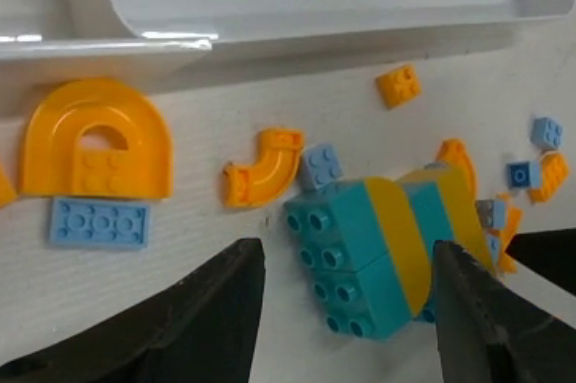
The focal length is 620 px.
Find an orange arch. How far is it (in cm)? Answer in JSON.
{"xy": [56, 164], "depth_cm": 20.0}
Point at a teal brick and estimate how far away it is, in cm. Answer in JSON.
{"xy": [365, 304], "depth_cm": 25.0}
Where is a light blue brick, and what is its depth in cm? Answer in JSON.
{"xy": [116, 224], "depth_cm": 21.3}
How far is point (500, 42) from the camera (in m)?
0.364
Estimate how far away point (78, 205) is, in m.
0.207
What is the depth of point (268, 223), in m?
0.256
